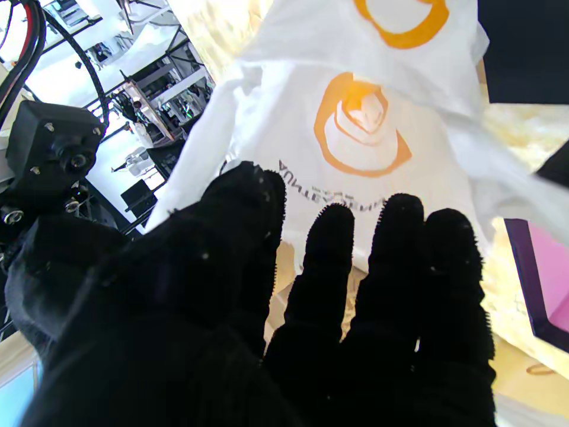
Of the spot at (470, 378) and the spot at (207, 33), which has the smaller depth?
The spot at (470, 378).

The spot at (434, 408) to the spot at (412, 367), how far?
0.7 inches.

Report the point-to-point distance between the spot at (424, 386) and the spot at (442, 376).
0.3 inches.

